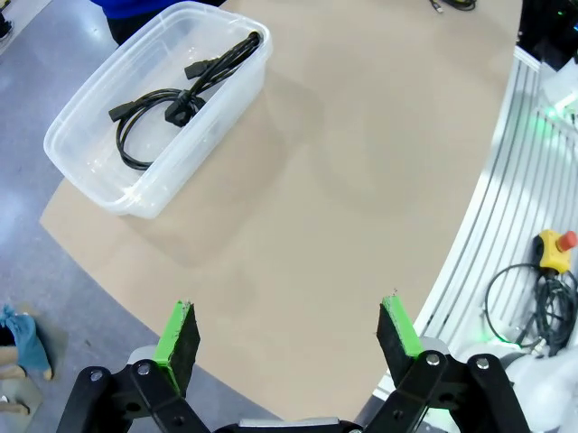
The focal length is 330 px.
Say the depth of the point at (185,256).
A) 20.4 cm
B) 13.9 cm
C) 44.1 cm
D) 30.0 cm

C

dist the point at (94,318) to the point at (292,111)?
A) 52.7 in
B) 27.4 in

A

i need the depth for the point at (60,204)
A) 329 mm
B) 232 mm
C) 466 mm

C

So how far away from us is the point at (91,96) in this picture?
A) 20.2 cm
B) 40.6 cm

B

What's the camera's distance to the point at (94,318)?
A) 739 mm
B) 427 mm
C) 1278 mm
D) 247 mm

C

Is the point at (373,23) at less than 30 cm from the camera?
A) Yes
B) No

B

